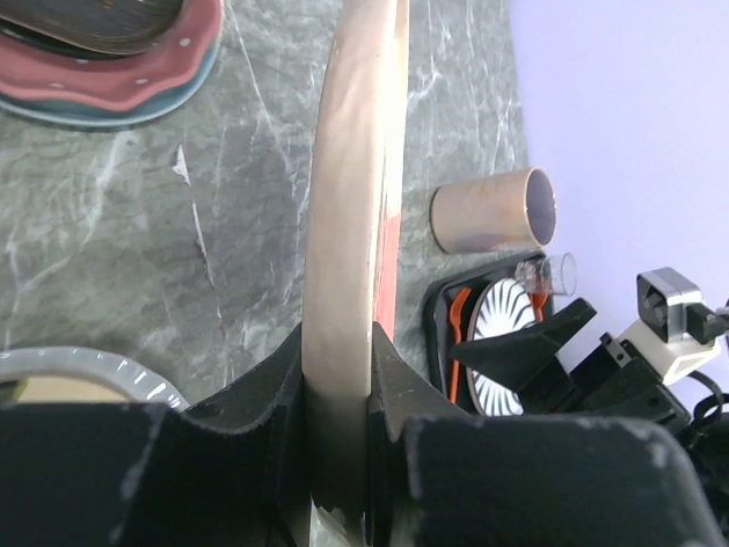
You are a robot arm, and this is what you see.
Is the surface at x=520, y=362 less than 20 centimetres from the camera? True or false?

False.

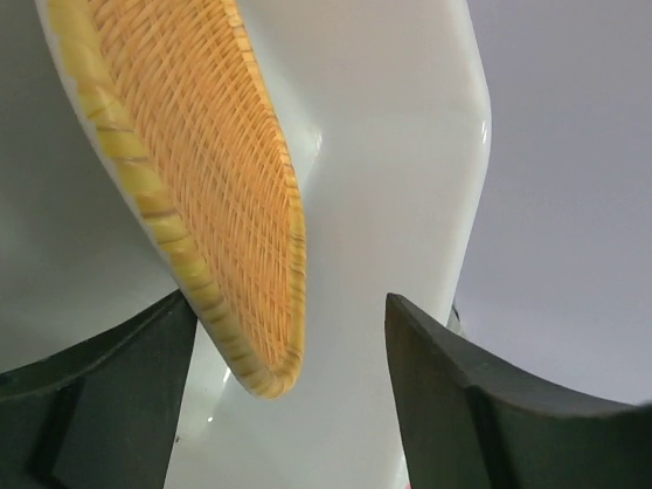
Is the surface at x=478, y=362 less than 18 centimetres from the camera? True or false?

True.

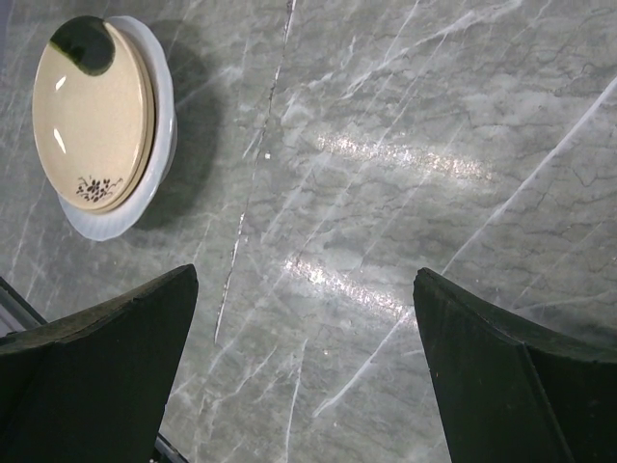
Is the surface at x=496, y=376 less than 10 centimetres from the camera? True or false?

True.

